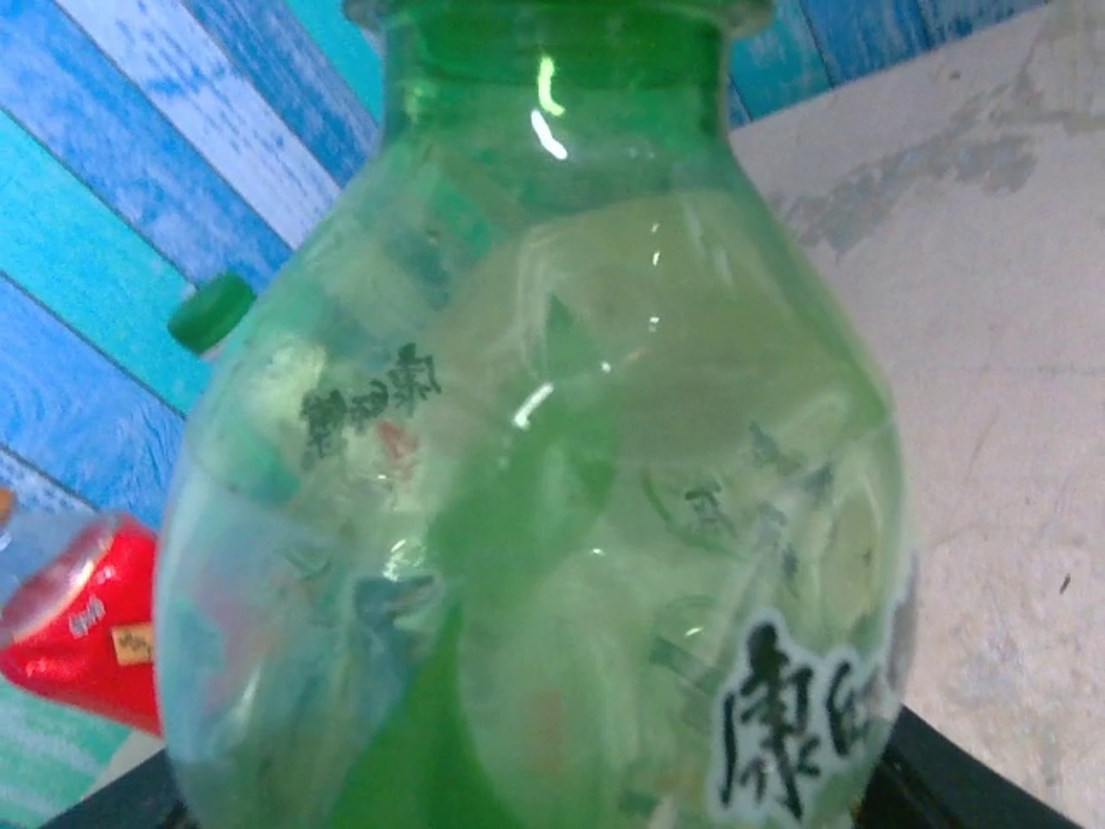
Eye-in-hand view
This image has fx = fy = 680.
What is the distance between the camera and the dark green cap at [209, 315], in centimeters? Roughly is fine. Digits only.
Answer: 30
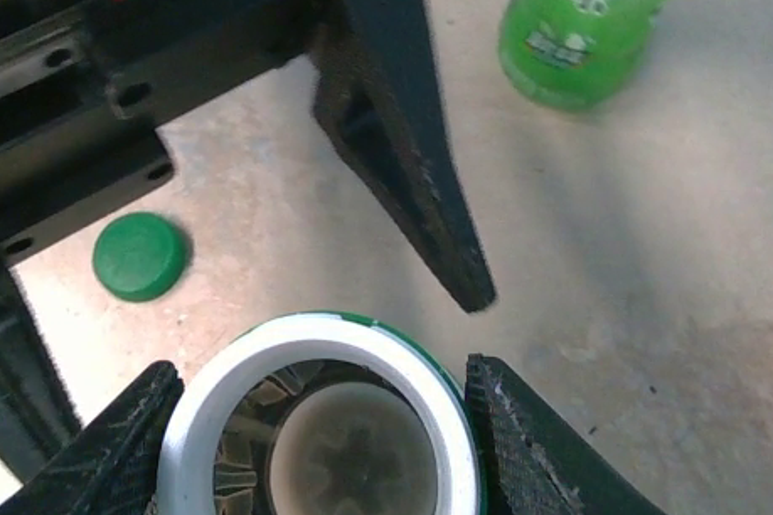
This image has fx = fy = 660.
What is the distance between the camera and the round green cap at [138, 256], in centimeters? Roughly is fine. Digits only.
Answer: 29
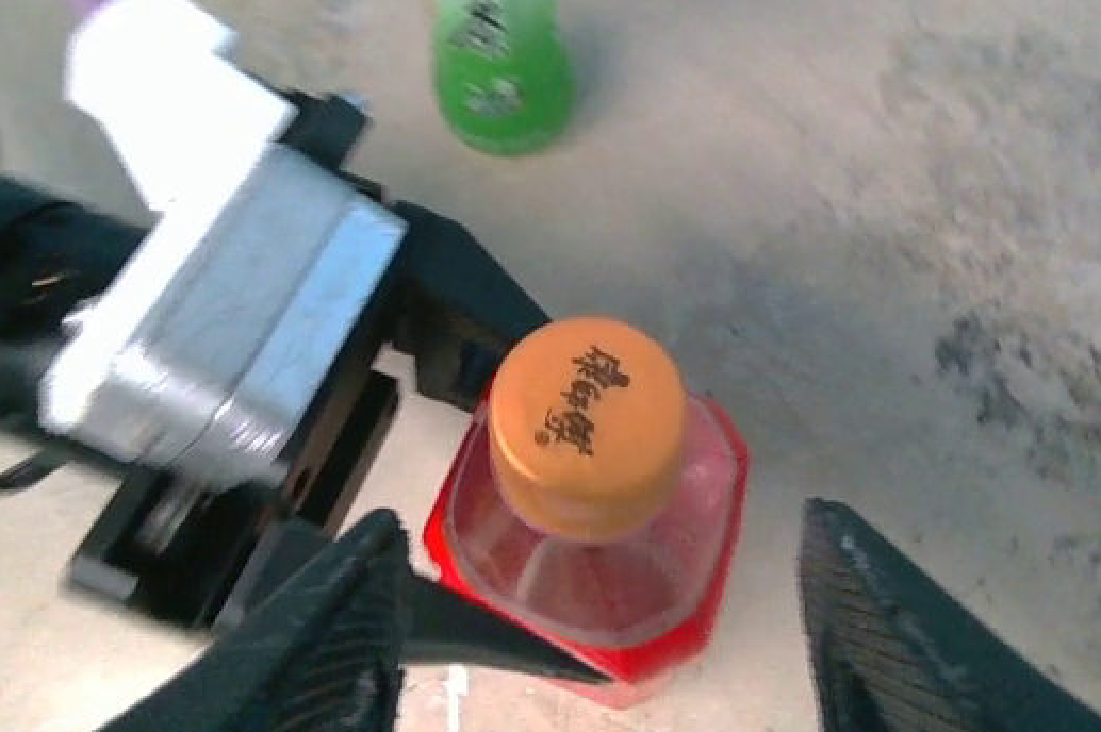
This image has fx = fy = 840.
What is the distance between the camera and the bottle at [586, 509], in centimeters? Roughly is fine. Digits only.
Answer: 12
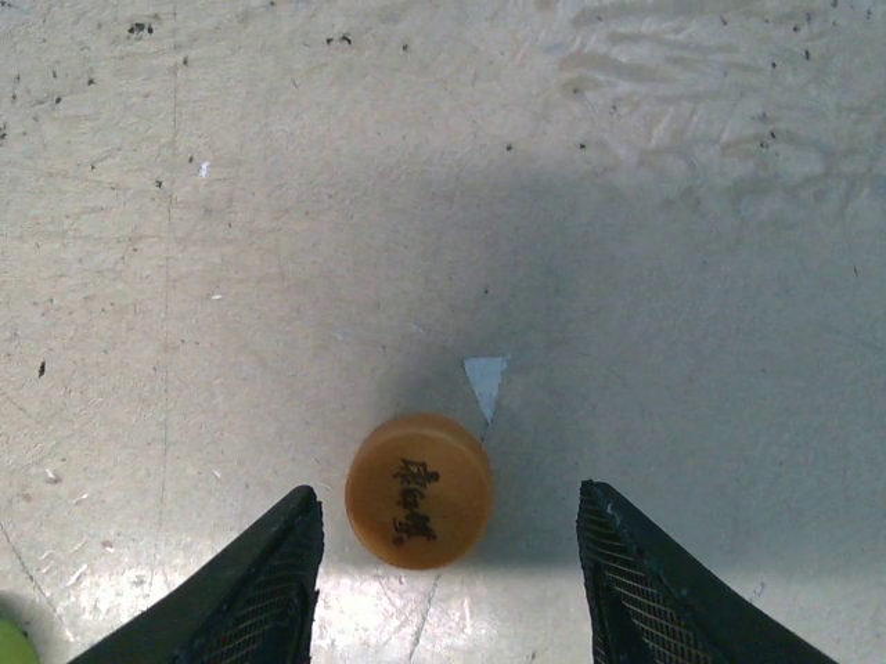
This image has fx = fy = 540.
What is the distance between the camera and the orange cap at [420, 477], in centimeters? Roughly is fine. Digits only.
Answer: 11
